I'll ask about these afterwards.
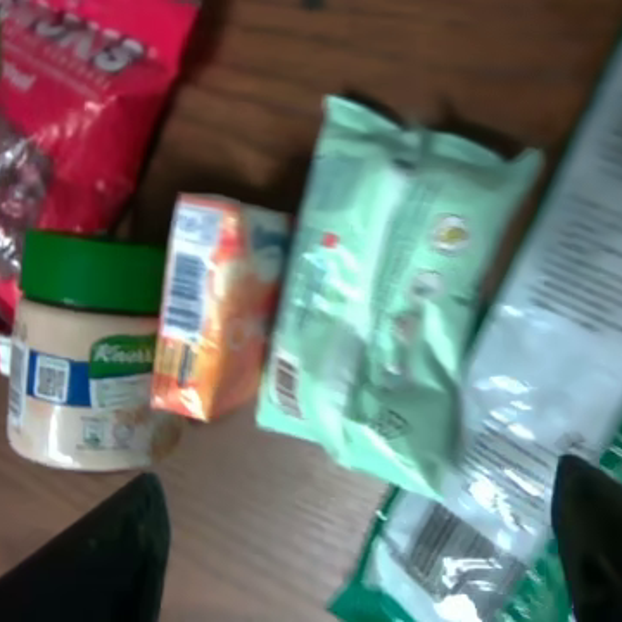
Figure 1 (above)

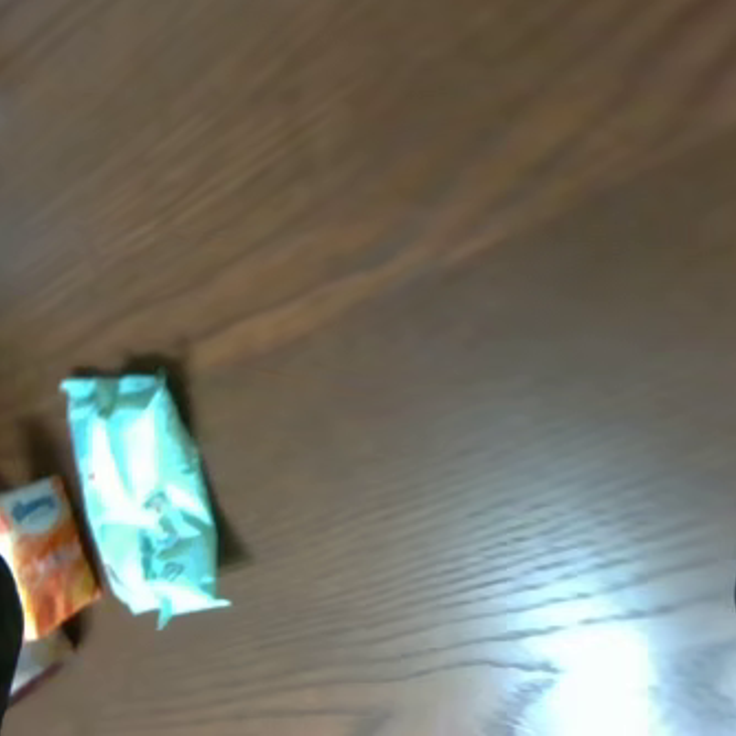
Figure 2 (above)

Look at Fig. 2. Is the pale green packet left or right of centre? left
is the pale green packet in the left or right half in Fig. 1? right
